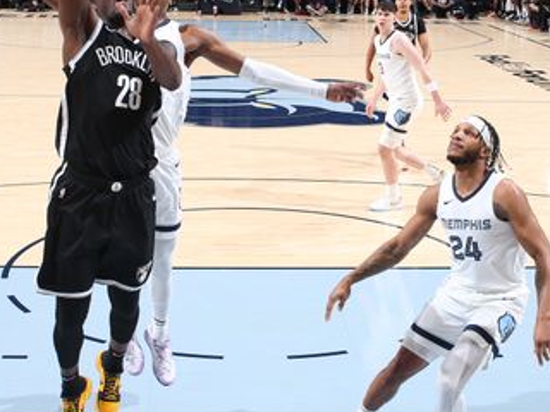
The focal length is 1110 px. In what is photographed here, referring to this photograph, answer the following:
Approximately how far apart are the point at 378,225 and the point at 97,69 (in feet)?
17.2

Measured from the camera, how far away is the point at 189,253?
8533mm

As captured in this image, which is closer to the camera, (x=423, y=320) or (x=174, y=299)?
(x=423, y=320)

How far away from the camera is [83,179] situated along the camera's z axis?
4563 mm

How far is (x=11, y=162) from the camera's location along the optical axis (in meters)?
11.6

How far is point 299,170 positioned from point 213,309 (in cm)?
434

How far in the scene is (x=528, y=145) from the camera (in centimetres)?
1302

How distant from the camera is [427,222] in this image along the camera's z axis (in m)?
4.88

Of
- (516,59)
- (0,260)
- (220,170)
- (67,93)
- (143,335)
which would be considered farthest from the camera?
(516,59)

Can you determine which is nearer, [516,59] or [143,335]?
[143,335]

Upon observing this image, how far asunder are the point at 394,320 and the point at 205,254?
192 cm

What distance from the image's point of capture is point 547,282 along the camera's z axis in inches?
181

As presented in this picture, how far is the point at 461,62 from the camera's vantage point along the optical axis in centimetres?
2090

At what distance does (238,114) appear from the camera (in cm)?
1457

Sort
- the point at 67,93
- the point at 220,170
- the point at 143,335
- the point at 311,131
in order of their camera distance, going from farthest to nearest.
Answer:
the point at 311,131
the point at 220,170
the point at 143,335
the point at 67,93

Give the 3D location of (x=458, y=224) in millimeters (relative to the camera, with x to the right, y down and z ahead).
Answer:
(783, 76, 4753)

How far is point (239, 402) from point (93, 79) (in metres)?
2.13

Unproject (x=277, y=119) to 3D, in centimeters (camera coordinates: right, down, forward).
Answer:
(3, -113, 1435)

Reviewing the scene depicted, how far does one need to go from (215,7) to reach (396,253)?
86.8ft

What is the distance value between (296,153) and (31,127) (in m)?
3.49

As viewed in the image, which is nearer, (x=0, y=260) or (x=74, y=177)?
(x=74, y=177)

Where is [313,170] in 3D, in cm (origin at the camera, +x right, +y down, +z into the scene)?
(40, -37, 1143)

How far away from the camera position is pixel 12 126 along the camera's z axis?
13.6 m
